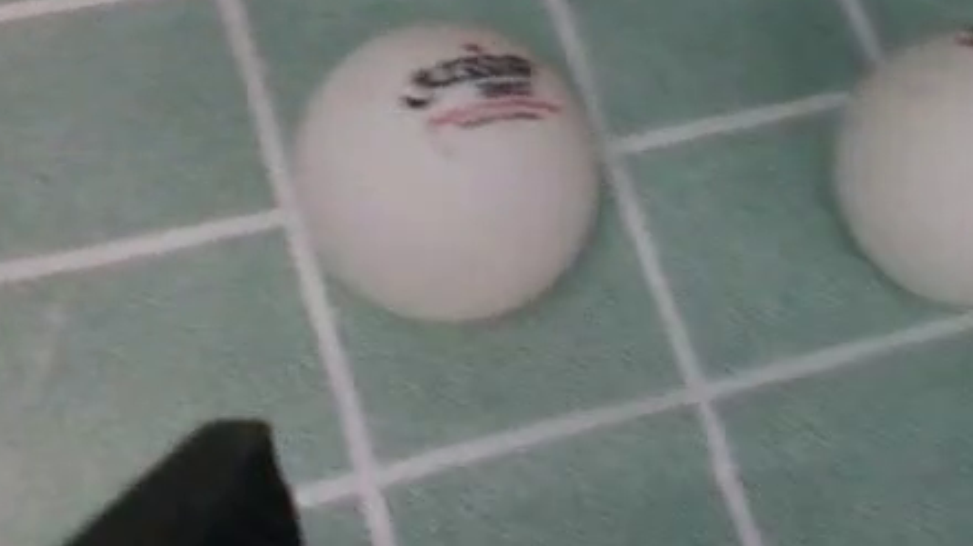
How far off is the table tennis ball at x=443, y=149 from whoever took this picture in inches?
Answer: Approximately 9.6 inches.
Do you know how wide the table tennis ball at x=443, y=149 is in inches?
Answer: Approximately 1.5 inches.
